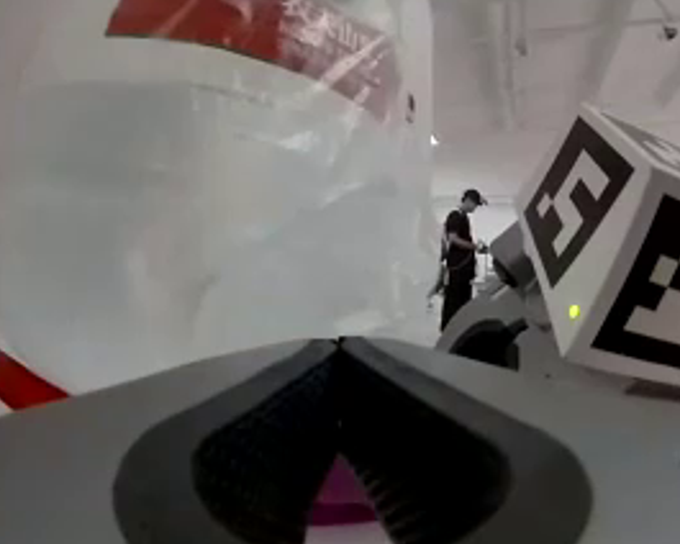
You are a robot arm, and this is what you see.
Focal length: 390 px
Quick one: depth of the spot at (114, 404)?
That's 2.9 in.
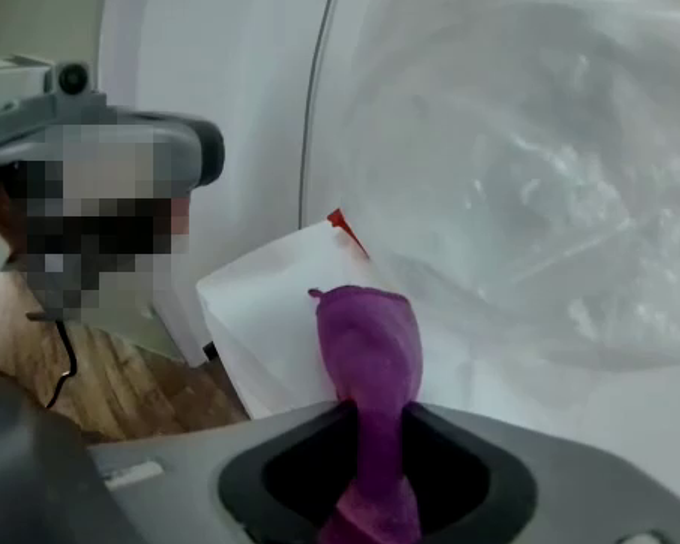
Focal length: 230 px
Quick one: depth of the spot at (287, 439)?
That's 2.5 in.
